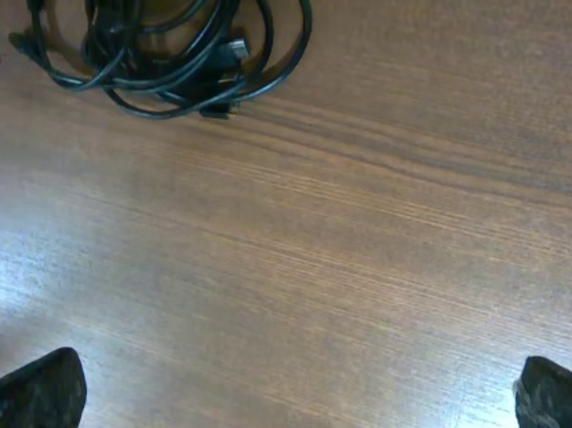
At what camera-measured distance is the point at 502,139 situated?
10.95 inches

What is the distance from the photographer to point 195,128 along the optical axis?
1.089ft

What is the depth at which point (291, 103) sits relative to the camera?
0.313 metres

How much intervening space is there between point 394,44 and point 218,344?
0.807 feet

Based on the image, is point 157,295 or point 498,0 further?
point 157,295

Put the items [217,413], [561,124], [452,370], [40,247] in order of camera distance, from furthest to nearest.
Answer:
[40,247] → [217,413] → [452,370] → [561,124]

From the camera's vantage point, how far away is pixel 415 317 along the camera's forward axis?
29.6 centimetres

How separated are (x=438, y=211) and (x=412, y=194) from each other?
0.020 metres

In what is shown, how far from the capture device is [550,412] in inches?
3.16

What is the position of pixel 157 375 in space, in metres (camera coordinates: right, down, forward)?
(-0.098, 0.124, 0.348)

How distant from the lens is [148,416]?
352mm

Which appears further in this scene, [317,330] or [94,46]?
[94,46]

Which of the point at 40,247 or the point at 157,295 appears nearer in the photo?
the point at 157,295

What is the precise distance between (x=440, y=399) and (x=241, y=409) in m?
0.142

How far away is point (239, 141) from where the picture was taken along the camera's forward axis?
323 mm

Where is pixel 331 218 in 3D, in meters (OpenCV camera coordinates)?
(0.032, 0.003, 0.308)

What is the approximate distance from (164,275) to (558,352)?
276 mm

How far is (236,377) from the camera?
331 mm

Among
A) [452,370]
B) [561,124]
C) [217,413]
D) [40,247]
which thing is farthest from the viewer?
[40,247]

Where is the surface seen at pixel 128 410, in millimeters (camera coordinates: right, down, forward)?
(-123, 155, 356)

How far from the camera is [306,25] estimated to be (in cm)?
30.6

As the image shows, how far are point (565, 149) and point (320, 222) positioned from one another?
162mm

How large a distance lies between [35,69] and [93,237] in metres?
0.145
